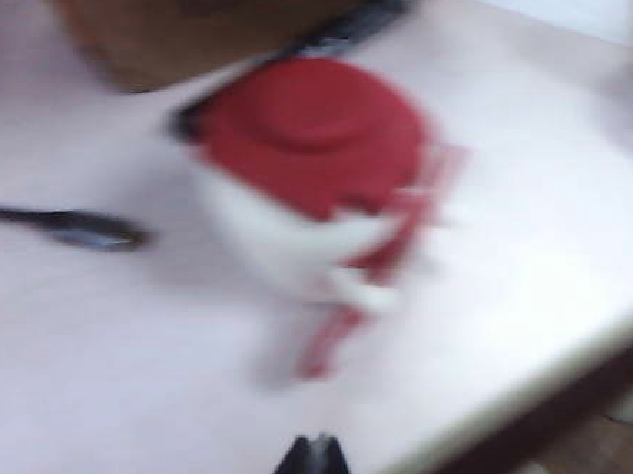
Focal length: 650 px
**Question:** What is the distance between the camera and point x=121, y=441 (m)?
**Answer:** 0.190

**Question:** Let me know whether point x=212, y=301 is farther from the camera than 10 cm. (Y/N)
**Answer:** Y

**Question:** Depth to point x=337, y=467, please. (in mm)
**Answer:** 90

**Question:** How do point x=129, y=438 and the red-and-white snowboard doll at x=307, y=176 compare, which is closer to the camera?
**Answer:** red-and-white snowboard doll at x=307, y=176

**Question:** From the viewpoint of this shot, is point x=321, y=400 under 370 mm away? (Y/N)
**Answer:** Y

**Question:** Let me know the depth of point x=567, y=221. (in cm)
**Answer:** 23.6

